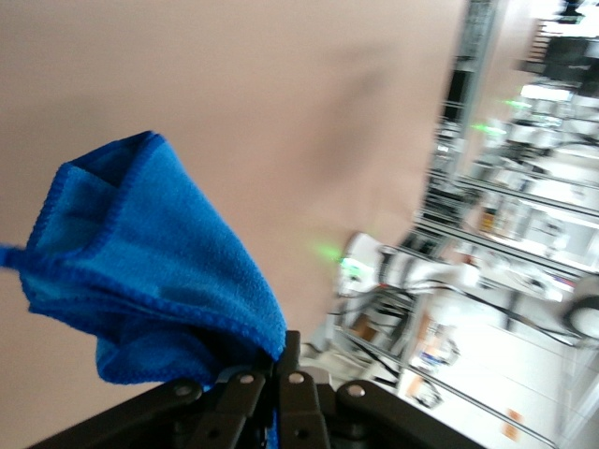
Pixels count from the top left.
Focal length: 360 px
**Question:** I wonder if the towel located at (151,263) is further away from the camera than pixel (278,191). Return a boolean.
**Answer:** False

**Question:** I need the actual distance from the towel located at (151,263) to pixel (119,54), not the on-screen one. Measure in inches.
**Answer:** That's roughly 15.8 inches.

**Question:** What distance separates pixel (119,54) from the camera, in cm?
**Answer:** Estimated at 42.4 centimeters.

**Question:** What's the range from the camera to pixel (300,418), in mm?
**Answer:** 93 millimeters from the camera.

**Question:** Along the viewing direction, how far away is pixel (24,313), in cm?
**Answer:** Close to 43.1 centimeters.

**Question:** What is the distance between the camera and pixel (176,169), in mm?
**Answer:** It's about 146 millimeters away.

